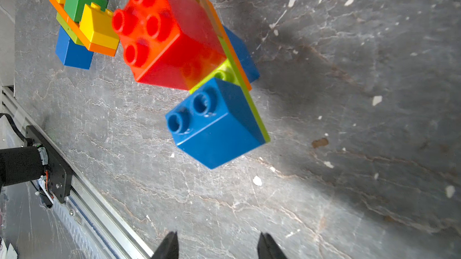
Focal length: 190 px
- Splitting the photo into two halves along a vertical line through the gripper, is the yellow brick at (96, 22) found in the right or left part?
- left
- With x set to the yellow brick at (96, 22)'s center column, would img[:, x:] contain the blue brick at (214, 130)'s center?
- yes
- After turning the picture upside down, would the yellow brick at (96, 22) end up nearer the top edge than the blue brick at (214, 130)?
- no
- Does reaching the blue brick at (214, 130) with the camera take a longer move than reaching the yellow brick at (96, 22)?
- no
